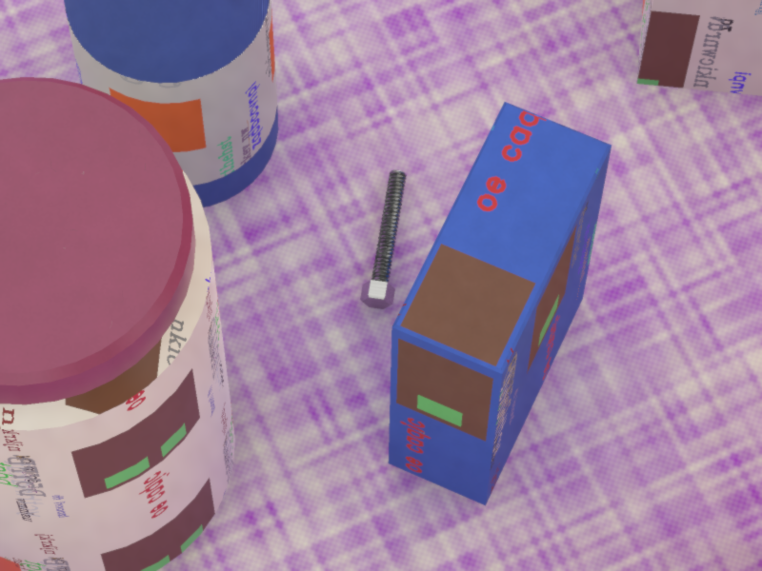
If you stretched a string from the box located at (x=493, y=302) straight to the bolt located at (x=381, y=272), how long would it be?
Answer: 10.2 centimeters
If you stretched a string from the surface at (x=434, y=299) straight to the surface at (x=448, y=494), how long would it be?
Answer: 9.5 centimeters
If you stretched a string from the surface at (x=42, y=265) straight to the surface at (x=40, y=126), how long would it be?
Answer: 3.4 centimeters
